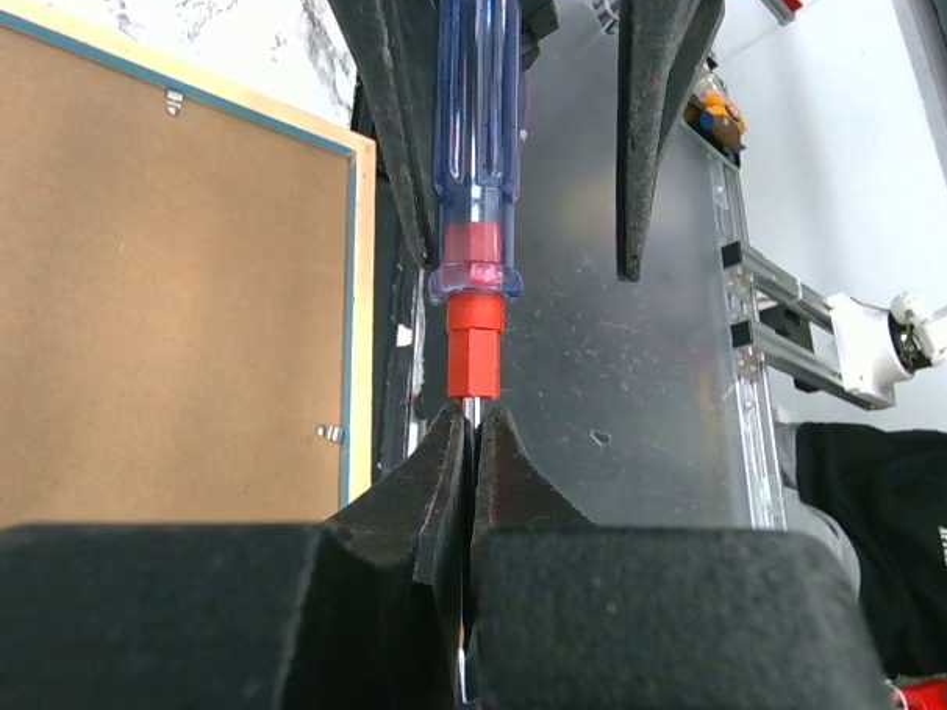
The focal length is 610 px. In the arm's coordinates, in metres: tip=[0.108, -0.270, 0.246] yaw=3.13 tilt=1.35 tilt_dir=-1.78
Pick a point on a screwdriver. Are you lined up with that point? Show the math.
Screwdriver: pixel (477, 119)
Going straight down, the gripper lands at: (208, 515)
Offset right in the picture ≈ -0.025 m (measured parallel to the ground, though from here the point appears right of the landing spot)
Offset up in the picture ≈ 0.057 m
Picture right, in the arm's axes = (cos(yaw), sin(yaw)) = (cos(3.13), sin(3.13)) = (-1.000, 0.012)
Picture up, in the arm's axes = (-sin(yaw), cos(yaw)) = (-0.012, -1.000)
Move = offset right * picture right + offset up * picture up = -0.025 * (-1.000, 0.012) + 0.057 * (-0.012, -1.000) = (0.024, -0.057) m
Target = tip + move = (0.108, -0.270) + (0.024, -0.057) = (0.132, -0.327) m
Distance to move = sqrt(0.024^2 + (-0.057)^2) = 0.062 m
Lined up (within 0.02 m)? 0.062 >= 0.02, so no
